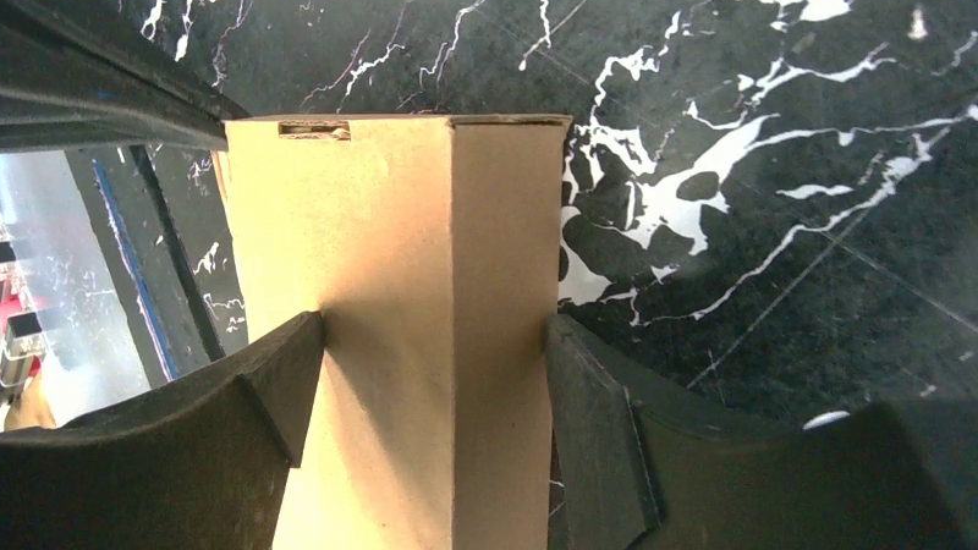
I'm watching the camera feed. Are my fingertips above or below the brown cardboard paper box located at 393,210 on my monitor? below
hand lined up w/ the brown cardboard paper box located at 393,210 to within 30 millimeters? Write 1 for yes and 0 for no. 0
